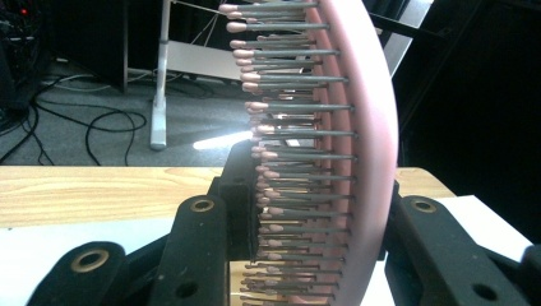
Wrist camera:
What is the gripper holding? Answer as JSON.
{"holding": "pink hairbrush"}
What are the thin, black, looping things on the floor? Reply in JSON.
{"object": "cables"}
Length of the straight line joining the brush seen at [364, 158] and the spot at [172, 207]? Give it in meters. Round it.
0.26 metres
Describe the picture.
A pink hairbrush with dark bristles is between the black fingers of a gripper, above a wooden table with white paper on it, with cables on a grey floor behind.
